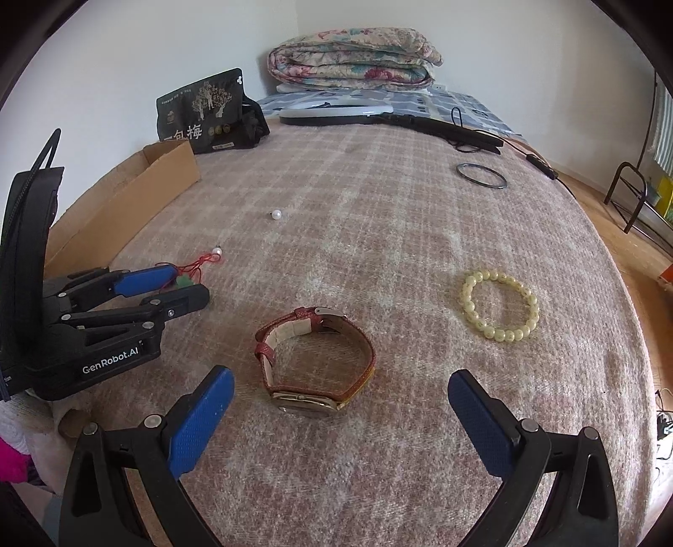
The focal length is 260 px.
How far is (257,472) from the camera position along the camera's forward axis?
0.334 feet

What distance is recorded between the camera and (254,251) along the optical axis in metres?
0.197

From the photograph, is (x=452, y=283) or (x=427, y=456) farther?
(x=452, y=283)

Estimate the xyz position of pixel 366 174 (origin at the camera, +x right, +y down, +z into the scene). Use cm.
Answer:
(3.2, -13.1, 26.8)

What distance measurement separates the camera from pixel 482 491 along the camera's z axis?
85mm

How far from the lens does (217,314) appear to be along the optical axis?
162 millimetres

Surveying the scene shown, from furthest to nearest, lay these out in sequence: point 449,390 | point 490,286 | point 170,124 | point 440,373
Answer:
point 170,124, point 490,286, point 440,373, point 449,390

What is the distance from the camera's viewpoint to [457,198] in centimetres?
23.3

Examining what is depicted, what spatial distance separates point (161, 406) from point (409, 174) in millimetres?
315

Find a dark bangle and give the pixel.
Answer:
[482,175]

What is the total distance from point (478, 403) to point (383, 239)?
14.7cm

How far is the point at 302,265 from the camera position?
0.605ft

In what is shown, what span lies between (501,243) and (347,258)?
0.136 m

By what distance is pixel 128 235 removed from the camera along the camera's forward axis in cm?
22.6

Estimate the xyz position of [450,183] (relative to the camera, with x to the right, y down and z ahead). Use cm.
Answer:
(12.6, -12.3, 25.4)

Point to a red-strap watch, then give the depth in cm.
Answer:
(316, 362), 14.0 cm

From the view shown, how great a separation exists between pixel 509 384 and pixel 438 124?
0.428m

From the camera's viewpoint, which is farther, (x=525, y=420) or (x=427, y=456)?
(x=427, y=456)

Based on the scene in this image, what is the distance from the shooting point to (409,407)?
0.120m

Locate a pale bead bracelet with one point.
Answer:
[501,309]
